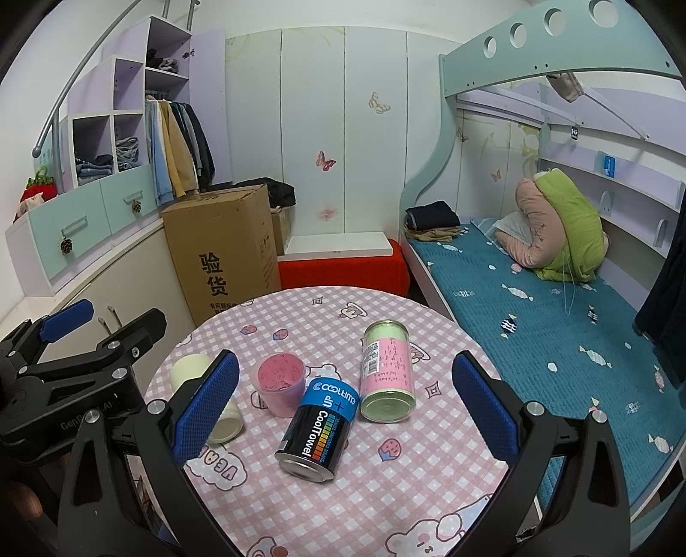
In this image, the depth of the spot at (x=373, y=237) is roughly 168.6 cm.
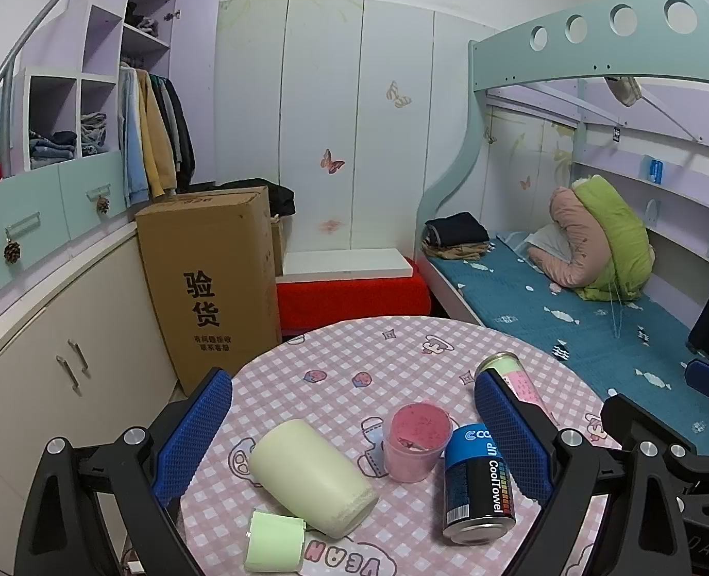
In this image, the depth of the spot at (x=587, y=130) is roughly 151.9 cm.
